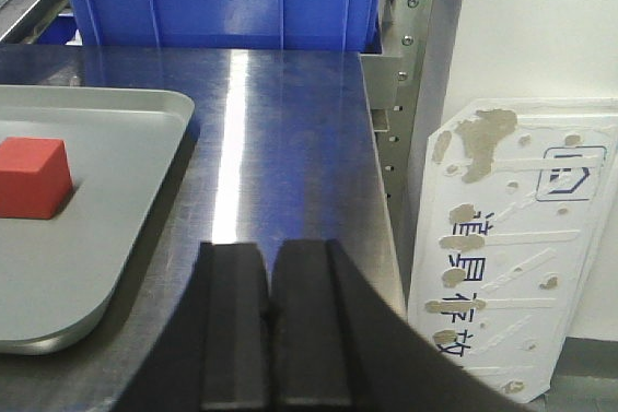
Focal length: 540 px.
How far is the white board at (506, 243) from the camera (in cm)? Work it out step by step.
Actual size ≈ 29.9 cm
Edges: (417, 233), (594, 254)
Size in pixels = √((594 − 417)² + (254 − 233)²) = 178 px
Distance from the camera = focal length × actual size / size in pixels = 540 × 29.9 / 178 = 90.7 cm
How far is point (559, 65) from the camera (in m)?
0.766
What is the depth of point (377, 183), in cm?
36.0
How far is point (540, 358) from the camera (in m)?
0.998
